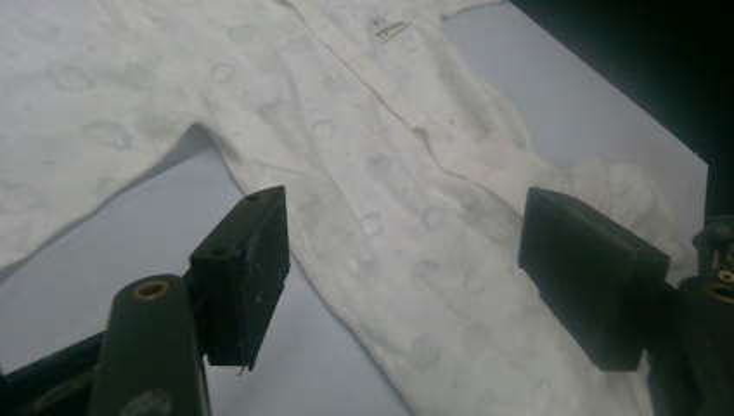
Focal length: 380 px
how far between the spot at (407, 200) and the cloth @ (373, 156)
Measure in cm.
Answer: My estimate is 3.3 centimeters.
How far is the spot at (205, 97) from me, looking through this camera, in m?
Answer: I'd say 0.199 meters.
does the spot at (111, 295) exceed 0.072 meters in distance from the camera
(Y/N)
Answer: Y
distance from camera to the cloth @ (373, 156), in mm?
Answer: Looks like 224 millimeters.
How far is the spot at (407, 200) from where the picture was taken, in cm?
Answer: Approximately 21.5 centimeters.
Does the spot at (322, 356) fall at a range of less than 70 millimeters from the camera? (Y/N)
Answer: N
